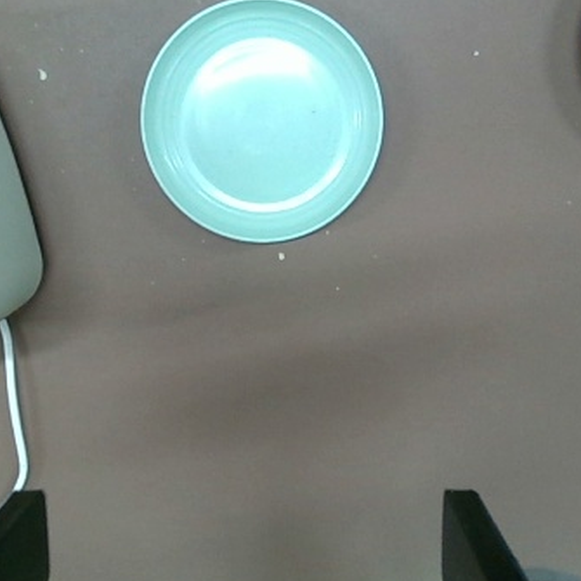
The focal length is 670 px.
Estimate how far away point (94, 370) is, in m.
0.613
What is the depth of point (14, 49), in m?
0.557
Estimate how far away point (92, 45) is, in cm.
55.8
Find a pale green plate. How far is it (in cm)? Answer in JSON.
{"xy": [262, 120], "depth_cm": 56.8}
